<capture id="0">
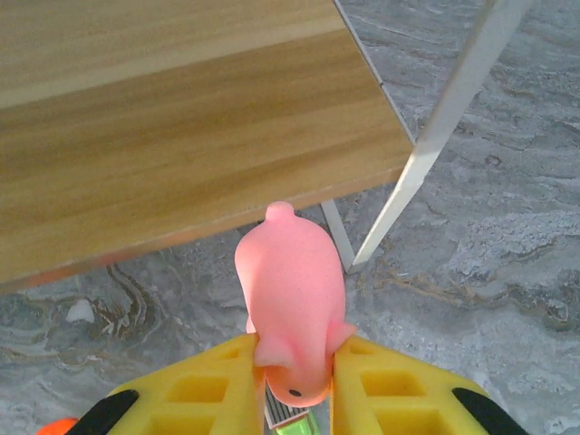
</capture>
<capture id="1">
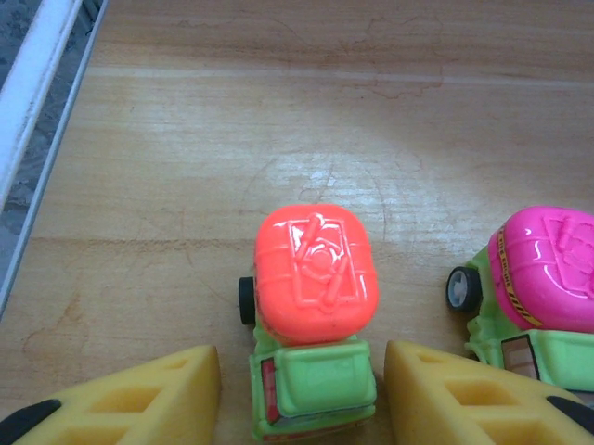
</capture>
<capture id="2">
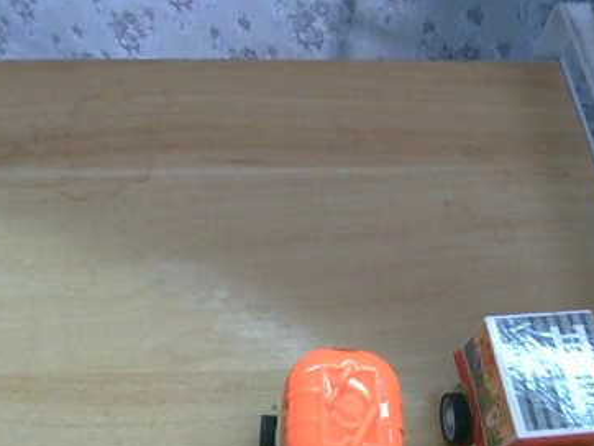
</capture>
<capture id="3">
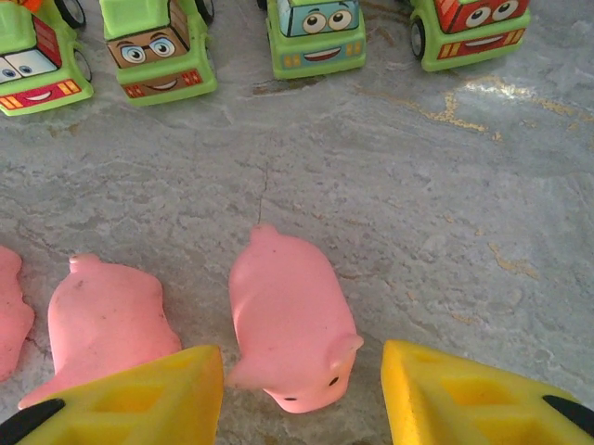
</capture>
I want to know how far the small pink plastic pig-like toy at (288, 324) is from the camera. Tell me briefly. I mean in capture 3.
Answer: From the lens, the small pink plastic pig-like toy at (288, 324) is about 8.5 cm away.
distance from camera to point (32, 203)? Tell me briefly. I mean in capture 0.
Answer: Relative to the camera, point (32, 203) sits at a depth of 13.0 cm.
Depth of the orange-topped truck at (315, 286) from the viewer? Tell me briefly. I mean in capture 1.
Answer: From where the picture was taken, the orange-topped truck at (315, 286) is about 7.2 cm away.
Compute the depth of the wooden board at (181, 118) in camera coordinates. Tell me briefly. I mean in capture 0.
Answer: The z-distance from the camera to the wooden board at (181, 118) is 14.5 cm.
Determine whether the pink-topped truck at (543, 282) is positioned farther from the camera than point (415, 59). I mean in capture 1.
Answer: Nope.
